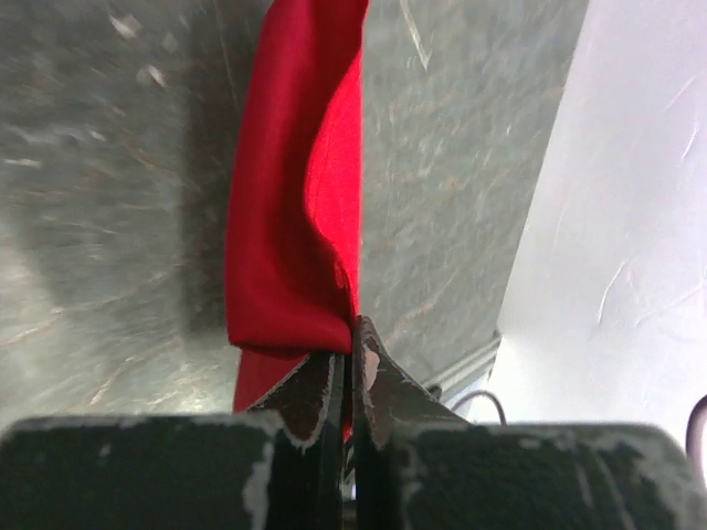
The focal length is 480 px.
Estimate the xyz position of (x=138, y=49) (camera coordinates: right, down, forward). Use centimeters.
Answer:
(-10.0, -10.1, 22.2)

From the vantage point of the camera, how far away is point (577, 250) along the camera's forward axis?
70.6 cm

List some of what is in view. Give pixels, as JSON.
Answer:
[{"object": "cloth", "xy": [295, 210]}]

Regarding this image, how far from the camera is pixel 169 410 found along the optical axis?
0.314 metres

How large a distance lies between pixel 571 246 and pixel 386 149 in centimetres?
44.3

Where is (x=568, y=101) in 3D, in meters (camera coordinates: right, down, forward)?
(0.306, -0.233, 0.675)

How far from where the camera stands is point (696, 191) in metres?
0.598

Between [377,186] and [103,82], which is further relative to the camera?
[377,186]

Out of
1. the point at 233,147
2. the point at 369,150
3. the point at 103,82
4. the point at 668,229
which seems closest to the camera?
the point at 103,82

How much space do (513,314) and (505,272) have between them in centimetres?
11.2

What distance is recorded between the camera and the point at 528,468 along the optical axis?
0.102 ft

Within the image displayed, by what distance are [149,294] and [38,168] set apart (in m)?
0.090

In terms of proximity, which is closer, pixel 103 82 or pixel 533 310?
pixel 103 82

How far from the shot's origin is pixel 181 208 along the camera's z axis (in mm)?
268

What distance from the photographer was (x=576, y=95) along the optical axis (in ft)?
2.179

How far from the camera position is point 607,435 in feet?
0.107

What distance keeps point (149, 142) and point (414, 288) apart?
33.1cm

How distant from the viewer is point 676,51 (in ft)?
1.917
